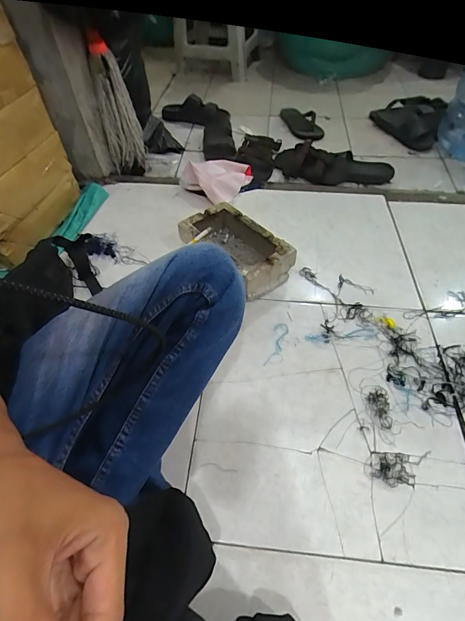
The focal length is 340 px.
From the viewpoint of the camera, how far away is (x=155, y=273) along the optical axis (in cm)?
39.0

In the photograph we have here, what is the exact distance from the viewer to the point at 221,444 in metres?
0.490

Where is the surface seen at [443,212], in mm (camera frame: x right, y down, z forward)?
(518, -239, 824)

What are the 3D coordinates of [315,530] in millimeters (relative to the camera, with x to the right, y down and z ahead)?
(106, 282, 430)

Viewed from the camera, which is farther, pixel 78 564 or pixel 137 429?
pixel 137 429

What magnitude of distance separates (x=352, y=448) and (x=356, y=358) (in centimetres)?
15.5

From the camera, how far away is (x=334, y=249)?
73.3cm

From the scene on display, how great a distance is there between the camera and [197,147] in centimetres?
113.0

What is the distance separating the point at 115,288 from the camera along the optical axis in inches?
15.56

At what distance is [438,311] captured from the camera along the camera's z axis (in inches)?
25.37

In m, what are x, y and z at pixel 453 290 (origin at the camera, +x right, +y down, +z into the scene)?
(0.438, -0.039, 0.667)

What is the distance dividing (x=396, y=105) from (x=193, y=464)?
1.848m

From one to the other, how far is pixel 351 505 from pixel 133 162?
95.7 cm

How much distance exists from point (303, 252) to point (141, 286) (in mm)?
465

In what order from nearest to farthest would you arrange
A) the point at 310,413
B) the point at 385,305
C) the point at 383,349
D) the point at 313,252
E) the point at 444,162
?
1. the point at 310,413
2. the point at 383,349
3. the point at 385,305
4. the point at 313,252
5. the point at 444,162

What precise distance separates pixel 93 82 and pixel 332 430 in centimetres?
90.5

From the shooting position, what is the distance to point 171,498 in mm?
351

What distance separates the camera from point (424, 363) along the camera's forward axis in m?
0.572

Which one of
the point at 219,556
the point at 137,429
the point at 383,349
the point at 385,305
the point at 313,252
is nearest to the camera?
the point at 137,429

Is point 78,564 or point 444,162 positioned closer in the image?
point 78,564

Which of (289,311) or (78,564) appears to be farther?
(289,311)

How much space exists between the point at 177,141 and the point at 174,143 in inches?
0.52

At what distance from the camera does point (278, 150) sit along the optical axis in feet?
3.735
